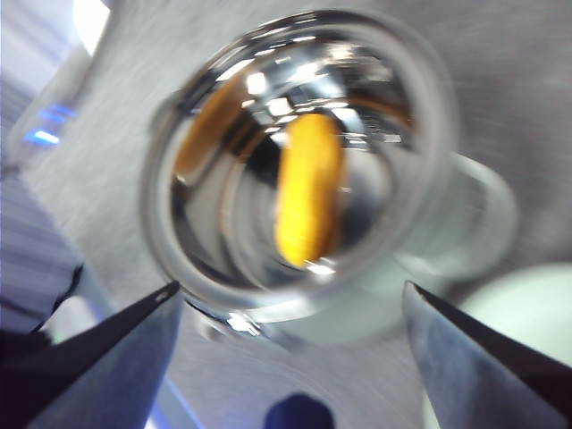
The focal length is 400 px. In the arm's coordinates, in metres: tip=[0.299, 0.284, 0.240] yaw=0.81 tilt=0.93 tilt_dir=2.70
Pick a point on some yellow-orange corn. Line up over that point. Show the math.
Yellow-orange corn: pixel (309, 188)
Where the gripper would land: (402, 375)
Gap right in the picture ≈ -0.039 m
Gap up in the picture ≈ 0.125 m
Picture right, in the arm's axes = (cos(yaw), sin(yaw)) = (cos(0.81), sin(0.81)) = (0.689, 0.724)
Picture up, in the arm's axes = (-sin(yaw), cos(yaw)) = (-0.724, 0.689)
Move = gap right · picture right + gap up · picture up = -0.039 · (0.689, 0.724) + 0.125 · (-0.724, 0.689) = (-0.117, 0.058) m
Goal = tip + move = (0.299, 0.284) + (-0.117, 0.058) = (0.182, 0.342) m
Distance to move = √((-0.117)² + 0.058²) = 0.131 m
Lined up already (within 0.02 m)? 0.131 ≥ 0.02, so no
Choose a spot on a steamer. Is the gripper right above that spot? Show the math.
Steamer: pixel (169, 179)
Where the gripper would land: (402, 375)
Gap right in the picture ≈ -0.146 m
Gap up in the picture ≈ 0.137 m
Picture right, in the arm's axes = (cos(yaw), sin(yaw)) = (cos(0.81), sin(0.81)) = (0.689, 0.724)
Picture up, in the arm's axes = (-sin(yaw), cos(yaw)) = (-0.724, 0.689)
Move = gap right · picture right + gap up · picture up = -0.146 · (0.689, 0.724) + 0.137 · (-0.724, 0.689) = (-0.200, -0.011) m
Goal = tip + move = (0.299, 0.284) + (-0.200, -0.011) = (0.099, 0.273) m
Distance to move = √((-0.200)² + (-0.011)²) = 0.200 m
Lined up (within 0.02 m)? 0.200 ≥ 0.02, so no
